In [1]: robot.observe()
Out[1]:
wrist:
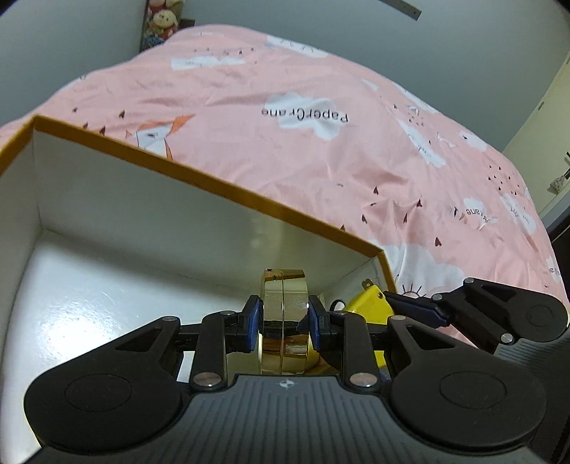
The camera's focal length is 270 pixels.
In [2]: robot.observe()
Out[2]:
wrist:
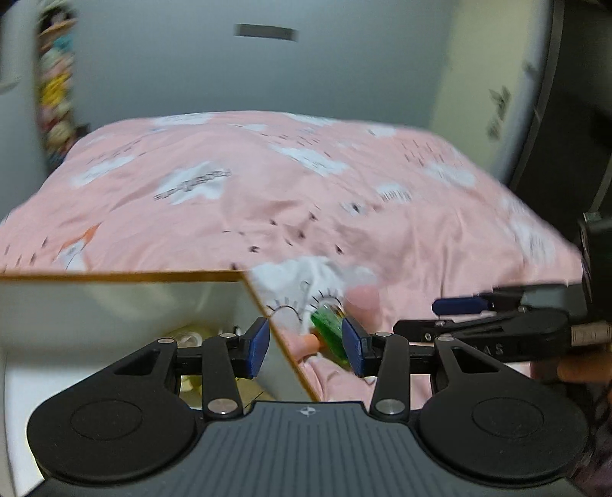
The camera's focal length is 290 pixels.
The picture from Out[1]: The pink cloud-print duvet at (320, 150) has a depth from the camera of 45.8 centimetres.
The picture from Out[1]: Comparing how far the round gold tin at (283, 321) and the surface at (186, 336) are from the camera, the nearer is the surface at (186, 336).
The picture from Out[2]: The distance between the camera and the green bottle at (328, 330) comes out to 34.1 centimetres.
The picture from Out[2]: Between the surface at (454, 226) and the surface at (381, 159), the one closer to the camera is the surface at (454, 226).
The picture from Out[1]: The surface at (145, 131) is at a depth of 33.3 centimetres.
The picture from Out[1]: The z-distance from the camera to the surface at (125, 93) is 37.9 centimetres.
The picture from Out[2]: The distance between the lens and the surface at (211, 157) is 59.4 centimetres.
